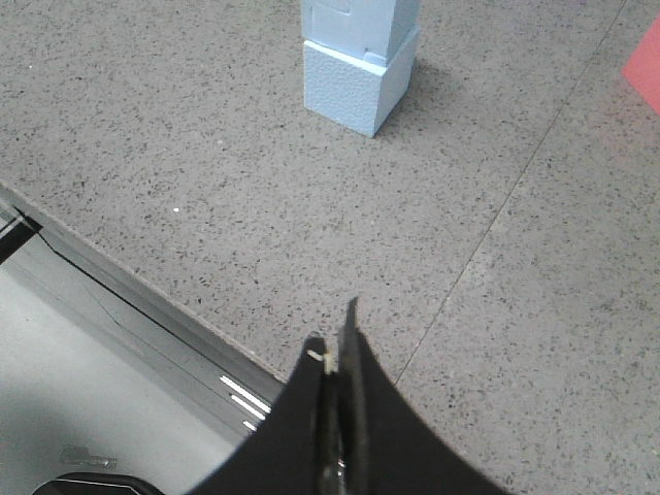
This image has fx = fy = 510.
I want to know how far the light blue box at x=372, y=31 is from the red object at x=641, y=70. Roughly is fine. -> Around 239 mm, point to point.
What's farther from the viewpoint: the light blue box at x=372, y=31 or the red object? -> The farther one is the red object.
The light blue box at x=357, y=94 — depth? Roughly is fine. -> Estimated at 349 mm.
